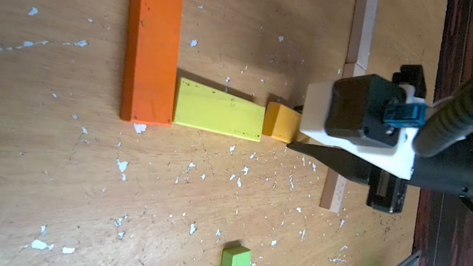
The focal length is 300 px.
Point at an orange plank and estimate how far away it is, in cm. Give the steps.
Position in the image: (155, 18)
Edge pixels: (127, 39), (179, 43)
Apparent span = sqrt((179 - 127)^2 + (43 - 39)^2) = 52 px
Real span: about 3.2 cm
Depth = focal length * real span / apparent span = 300 * 3.2 / 52 = 18.5 cm
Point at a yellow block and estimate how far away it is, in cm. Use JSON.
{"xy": [210, 109], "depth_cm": 21.7}
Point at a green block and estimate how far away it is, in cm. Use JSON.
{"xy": [237, 256], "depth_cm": 25.7}
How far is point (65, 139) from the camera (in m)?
0.164
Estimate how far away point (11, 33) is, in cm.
14.2
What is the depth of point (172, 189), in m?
0.217
